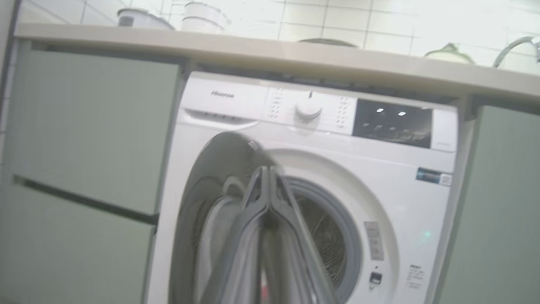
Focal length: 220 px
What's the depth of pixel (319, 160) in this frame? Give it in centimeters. 48.3 cm
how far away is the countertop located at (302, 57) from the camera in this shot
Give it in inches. 18.4 in
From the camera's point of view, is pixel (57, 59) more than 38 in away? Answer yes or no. no
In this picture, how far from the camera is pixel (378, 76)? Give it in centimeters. 46.1 cm
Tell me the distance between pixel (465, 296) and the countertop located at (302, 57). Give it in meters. 0.604 m
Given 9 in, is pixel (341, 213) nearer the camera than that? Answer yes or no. no
